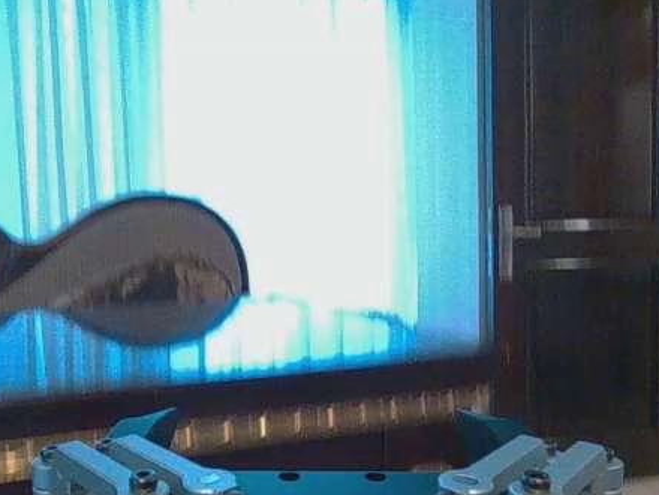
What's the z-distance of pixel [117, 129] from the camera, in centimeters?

Its depth is about 238.0 centimeters.

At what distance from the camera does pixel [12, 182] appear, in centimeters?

Estimated at 219.4 centimeters.

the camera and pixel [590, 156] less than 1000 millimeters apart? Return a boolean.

False

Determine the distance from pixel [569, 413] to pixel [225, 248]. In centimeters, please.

Close to 132.0 centimeters.

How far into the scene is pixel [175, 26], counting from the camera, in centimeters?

Maybe 250.1 centimeters.

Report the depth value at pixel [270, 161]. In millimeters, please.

Close to 2607 millimeters.

